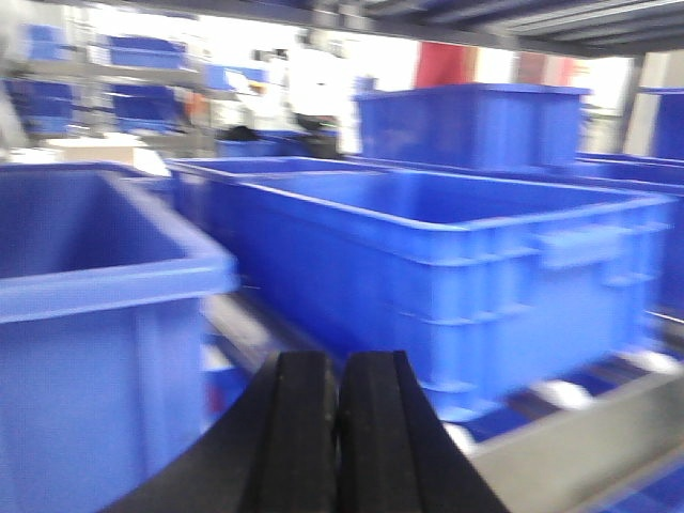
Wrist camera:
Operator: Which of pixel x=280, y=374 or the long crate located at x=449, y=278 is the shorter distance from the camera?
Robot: Pretty sure it's pixel x=280, y=374.
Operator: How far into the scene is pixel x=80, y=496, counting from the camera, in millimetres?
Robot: Estimated at 282 millimetres.
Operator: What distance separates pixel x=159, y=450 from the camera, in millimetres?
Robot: It's 291 millimetres away.
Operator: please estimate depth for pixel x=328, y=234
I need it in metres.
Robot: I'd estimate 0.508 metres.
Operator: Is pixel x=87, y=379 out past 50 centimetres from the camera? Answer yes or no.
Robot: no
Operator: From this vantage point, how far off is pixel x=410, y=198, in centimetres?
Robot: The camera is 86.8 centimetres from pixel x=410, y=198.
